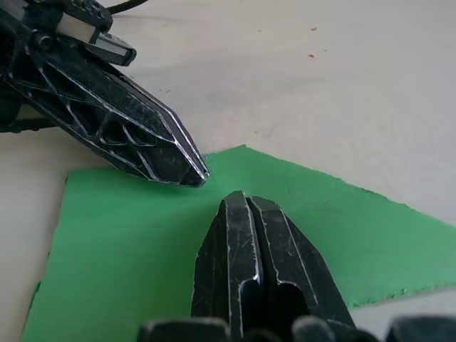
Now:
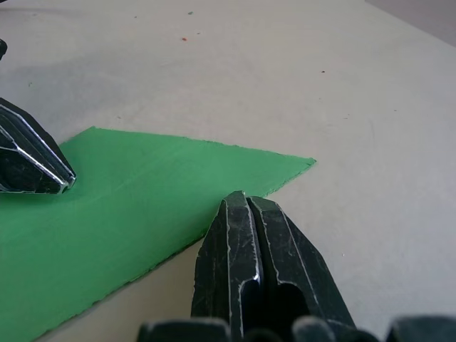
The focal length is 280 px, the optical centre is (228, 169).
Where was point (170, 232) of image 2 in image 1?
hidden
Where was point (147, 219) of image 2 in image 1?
hidden
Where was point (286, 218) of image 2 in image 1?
on the gripper
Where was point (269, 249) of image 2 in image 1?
on the gripper
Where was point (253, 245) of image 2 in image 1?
on the gripper
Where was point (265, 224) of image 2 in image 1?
on the gripper
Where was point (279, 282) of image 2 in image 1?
on the gripper
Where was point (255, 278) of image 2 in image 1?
on the gripper
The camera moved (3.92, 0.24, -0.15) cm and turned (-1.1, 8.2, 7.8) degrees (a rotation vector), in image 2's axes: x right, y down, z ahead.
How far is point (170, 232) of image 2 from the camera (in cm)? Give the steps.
Match in image 1: hidden, so can't triangulate
Depth by eye ≈ 9.6 cm
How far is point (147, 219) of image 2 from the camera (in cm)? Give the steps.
Match in image 1: hidden, so can't triangulate
Depth by eye ≈ 9.9 cm
